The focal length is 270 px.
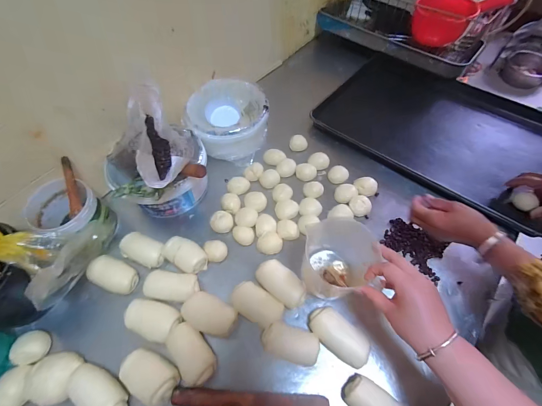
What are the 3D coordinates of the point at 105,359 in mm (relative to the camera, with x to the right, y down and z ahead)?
(-303, 286, 493)

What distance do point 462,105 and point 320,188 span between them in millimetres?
521

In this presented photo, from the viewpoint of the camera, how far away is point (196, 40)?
0.64 meters

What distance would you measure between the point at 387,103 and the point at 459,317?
679mm

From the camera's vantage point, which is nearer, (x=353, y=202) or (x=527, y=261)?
(x=527, y=261)

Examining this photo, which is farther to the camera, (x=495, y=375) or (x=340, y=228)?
(x=340, y=228)

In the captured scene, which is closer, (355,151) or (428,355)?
(428,355)

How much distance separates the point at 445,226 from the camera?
0.47 metres

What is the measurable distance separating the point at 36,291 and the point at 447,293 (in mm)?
699

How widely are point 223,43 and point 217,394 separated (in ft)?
2.53

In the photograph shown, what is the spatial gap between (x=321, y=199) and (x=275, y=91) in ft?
1.35

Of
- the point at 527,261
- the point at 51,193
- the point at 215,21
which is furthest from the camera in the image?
the point at 215,21

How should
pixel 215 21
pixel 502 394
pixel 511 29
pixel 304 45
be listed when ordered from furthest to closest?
pixel 511 29 > pixel 304 45 > pixel 215 21 > pixel 502 394

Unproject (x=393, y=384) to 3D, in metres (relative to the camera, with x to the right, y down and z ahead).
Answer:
(0.202, 0.300, 0.446)

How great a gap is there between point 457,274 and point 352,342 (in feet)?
0.83

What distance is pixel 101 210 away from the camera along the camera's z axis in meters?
0.56

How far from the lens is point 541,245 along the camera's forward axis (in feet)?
1.80

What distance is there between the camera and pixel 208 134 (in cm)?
62.4

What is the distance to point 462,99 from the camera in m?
0.79

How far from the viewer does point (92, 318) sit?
51.1 cm

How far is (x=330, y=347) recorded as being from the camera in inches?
17.97

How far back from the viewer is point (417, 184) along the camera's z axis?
636 mm

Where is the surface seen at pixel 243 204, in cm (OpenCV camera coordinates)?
(-6.5, 0.4, 63.5)
